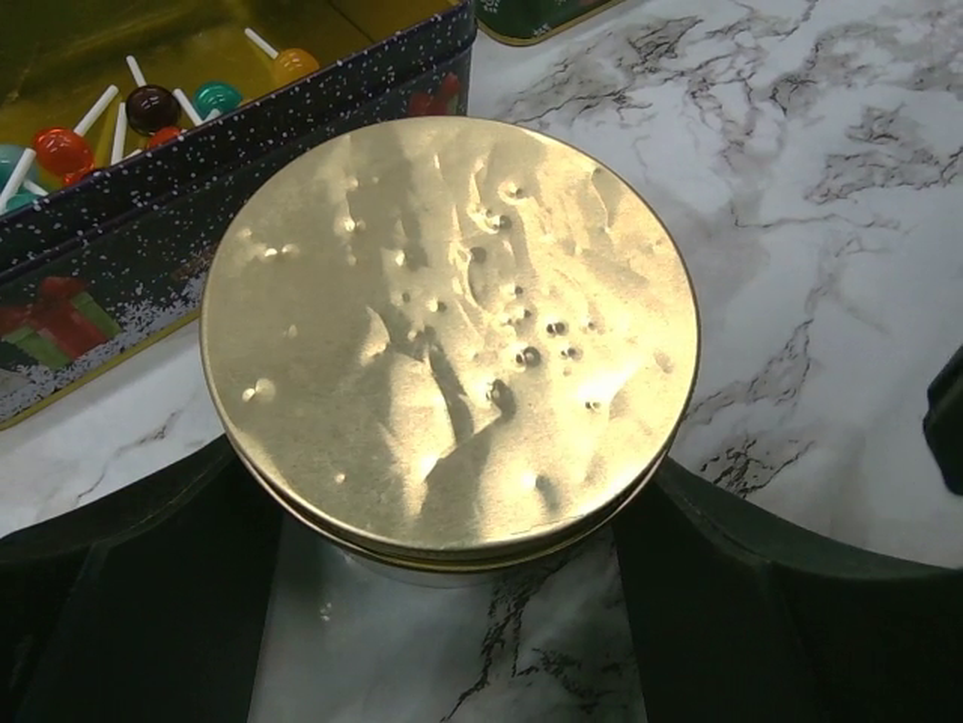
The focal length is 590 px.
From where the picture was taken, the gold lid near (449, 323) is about 9.5 centimeters away.
